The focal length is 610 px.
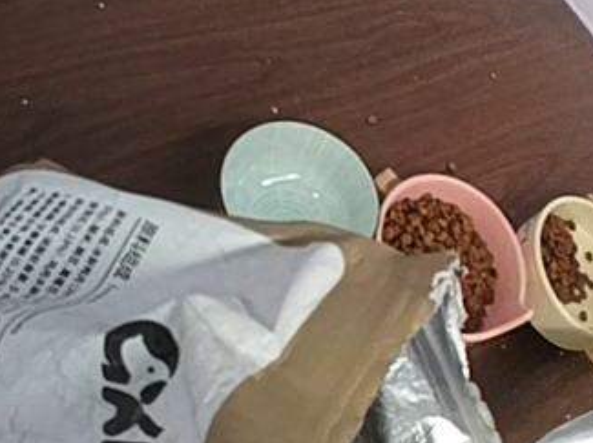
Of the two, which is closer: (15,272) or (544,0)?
(15,272)

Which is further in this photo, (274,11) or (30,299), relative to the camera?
(274,11)

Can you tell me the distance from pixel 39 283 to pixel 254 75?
14.94 inches

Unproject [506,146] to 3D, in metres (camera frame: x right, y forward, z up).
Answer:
(0.206, 0.577, 0.073)

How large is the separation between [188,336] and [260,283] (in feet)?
0.073

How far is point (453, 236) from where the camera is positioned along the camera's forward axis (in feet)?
1.456

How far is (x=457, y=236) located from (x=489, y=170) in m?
0.138

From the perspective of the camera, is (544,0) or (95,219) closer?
(95,219)

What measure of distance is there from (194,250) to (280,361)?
0.171 feet

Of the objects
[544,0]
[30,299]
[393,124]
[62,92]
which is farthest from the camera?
[544,0]

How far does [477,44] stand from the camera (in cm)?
63.7

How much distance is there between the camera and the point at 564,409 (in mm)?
466

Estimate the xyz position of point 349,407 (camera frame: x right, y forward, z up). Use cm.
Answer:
(1.0, 10.5, -3.3)

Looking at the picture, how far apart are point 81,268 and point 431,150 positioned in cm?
42.5

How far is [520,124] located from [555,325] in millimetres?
231

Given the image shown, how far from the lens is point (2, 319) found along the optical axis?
154 mm

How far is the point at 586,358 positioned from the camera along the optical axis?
19.55 inches

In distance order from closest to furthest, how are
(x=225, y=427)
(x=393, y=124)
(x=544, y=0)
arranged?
(x=225, y=427) < (x=393, y=124) < (x=544, y=0)

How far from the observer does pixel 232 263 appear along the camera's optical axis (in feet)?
0.502

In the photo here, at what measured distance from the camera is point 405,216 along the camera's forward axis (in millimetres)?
447

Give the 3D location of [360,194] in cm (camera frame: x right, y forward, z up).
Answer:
(4.4, 42.6, 1.9)

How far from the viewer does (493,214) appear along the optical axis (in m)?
0.461

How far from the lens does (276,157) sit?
42.7 centimetres
